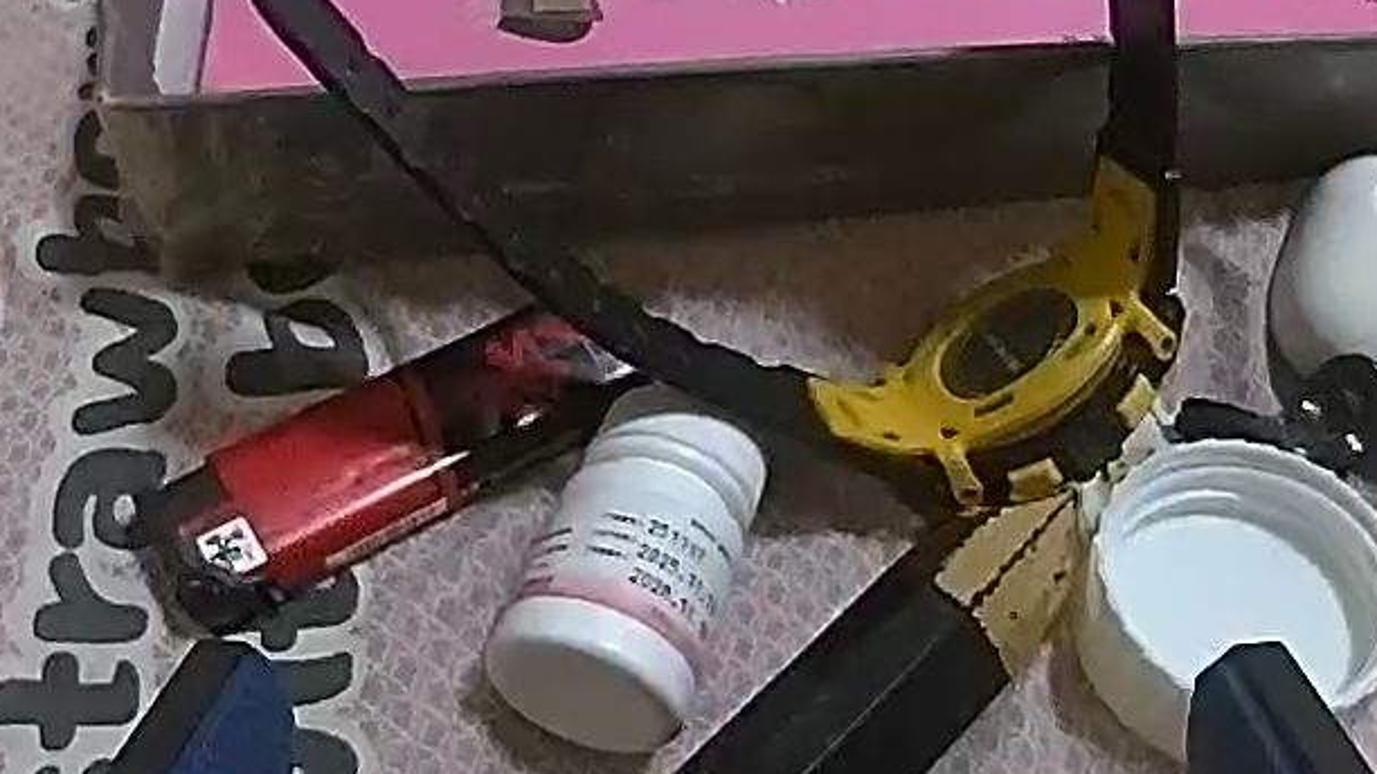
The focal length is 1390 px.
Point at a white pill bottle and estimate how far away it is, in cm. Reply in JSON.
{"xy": [622, 597], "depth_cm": 17.2}
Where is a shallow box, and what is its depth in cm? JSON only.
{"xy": [914, 118], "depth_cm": 21.2}
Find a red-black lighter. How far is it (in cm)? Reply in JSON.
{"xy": [374, 473], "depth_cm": 19.2}
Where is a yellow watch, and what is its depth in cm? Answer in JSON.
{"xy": [1015, 383], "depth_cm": 20.4}
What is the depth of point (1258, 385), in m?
0.225
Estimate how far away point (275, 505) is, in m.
0.185
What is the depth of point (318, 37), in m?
0.165
